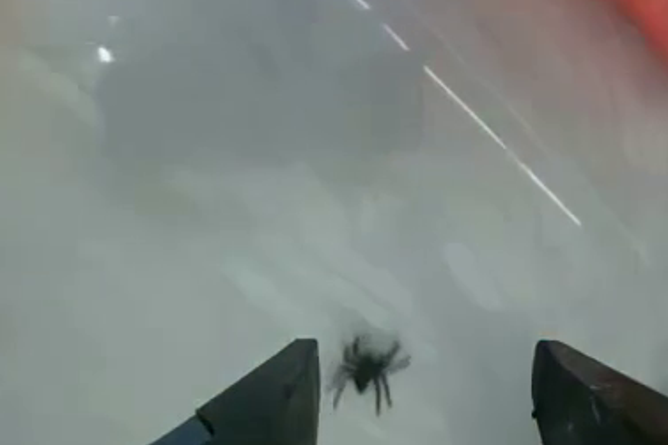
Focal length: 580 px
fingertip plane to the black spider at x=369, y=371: 9.5 cm
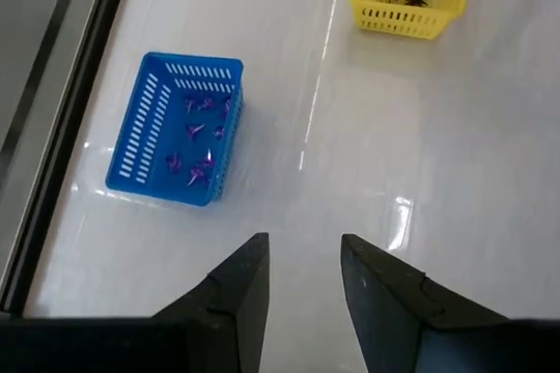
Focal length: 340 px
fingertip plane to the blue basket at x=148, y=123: 28.0 cm
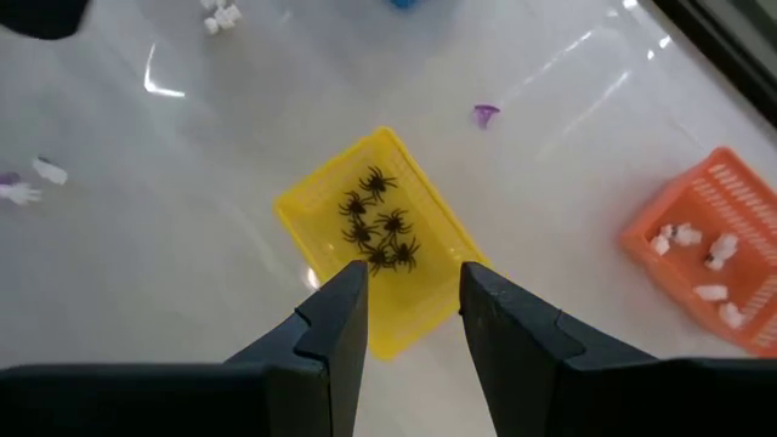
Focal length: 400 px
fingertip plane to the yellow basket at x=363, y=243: 23.0 cm
